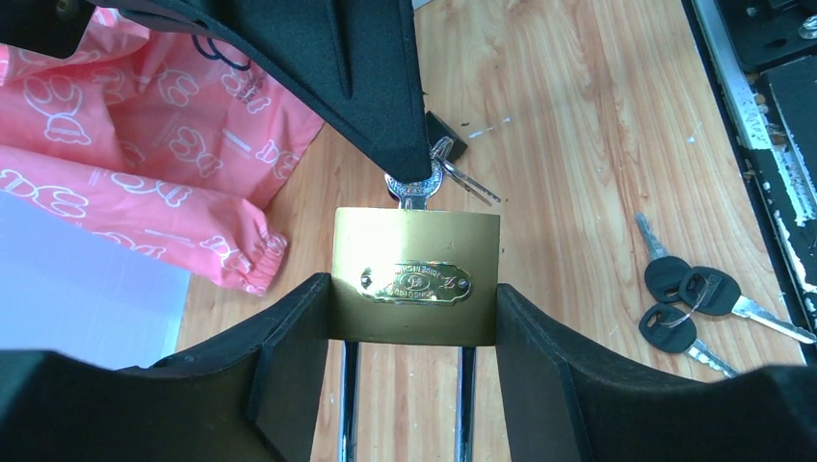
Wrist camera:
What's the actual width across the padlock near (415, 257)? Answer in a sentence.
The span of the padlock near (415, 257) from edge to edge is 5.5 cm.
Which one is less deep in the scene, the silver key blade near (747, 308) or the padlock near (415, 257)? Answer in a sentence.
Comparing the silver key blade near (747, 308) and the padlock near (415, 257), the smaller distance from the camera belongs to the padlock.
